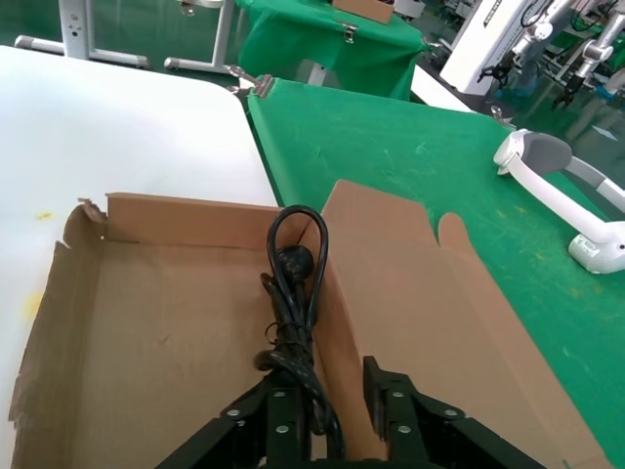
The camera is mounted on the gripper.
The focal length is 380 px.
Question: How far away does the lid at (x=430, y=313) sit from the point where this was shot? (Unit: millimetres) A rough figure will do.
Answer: The camera depth at the lid at (x=430, y=313) is 350 millimetres.

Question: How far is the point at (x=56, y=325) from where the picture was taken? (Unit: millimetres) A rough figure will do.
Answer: The camera is separated from the point at (x=56, y=325) by 232 millimetres.

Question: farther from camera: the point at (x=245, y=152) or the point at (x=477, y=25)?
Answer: In this photo, of the point at (x=245, y=152) and the point at (x=477, y=25), the more distant one is the point at (x=477, y=25).

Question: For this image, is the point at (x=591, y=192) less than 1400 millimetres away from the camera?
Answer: yes

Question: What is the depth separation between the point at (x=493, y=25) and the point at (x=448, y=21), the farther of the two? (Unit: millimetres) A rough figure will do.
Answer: The additional distance from the camera to the point at (x=448, y=21), beyond the point at (x=493, y=25), is 2093 millimetres.

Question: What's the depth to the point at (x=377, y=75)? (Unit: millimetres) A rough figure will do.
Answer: Measured from the camera, the point at (x=377, y=75) is 1176 millimetres away.

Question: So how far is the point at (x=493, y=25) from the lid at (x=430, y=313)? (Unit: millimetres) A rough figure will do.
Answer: The estimated distance from the lid at (x=430, y=313) to the point at (x=493, y=25) is 2365 millimetres.

